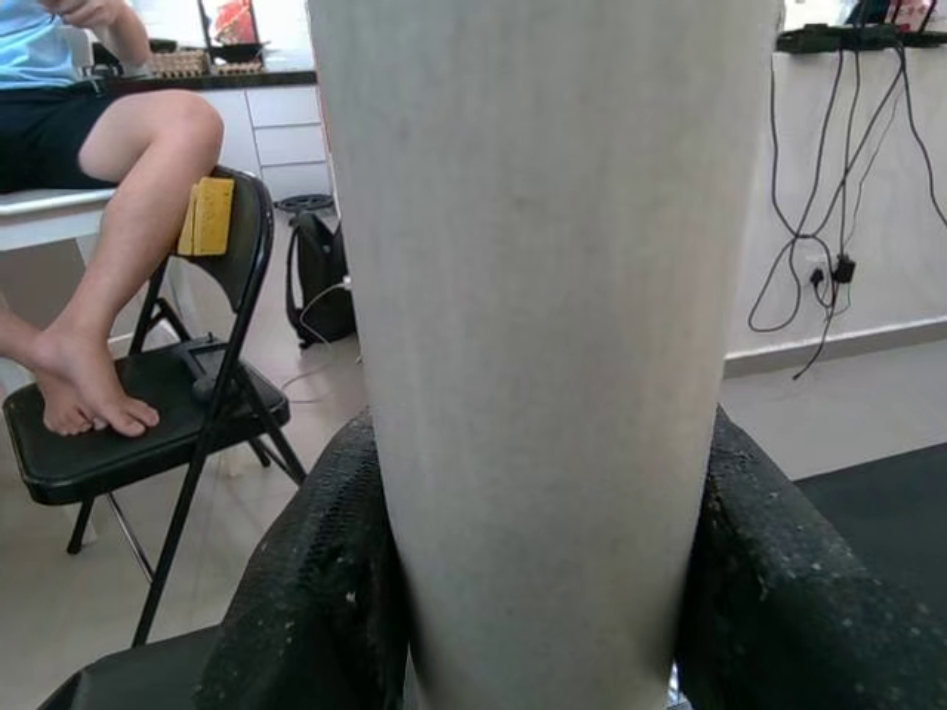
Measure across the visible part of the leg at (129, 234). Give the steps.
Physical size ≈ 48.2 cm
Edge pixels: (90, 406), (163, 92)
Size in pixels = √((163 − 90)² + (406 − 92)²) = 322 px
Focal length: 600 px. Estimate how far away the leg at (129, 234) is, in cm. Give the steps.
Distance from the camera = focal length × physical size / size in pixels = 600 × 48.2 / 322 = 89.8 cm
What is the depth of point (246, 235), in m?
0.838
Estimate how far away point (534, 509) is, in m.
0.056
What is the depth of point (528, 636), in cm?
6.2
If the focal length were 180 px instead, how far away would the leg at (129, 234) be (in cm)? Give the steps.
Distance from the camera = focal length × physical size / size in pixels = 180 × 48.2 / 322 = 26.9 cm
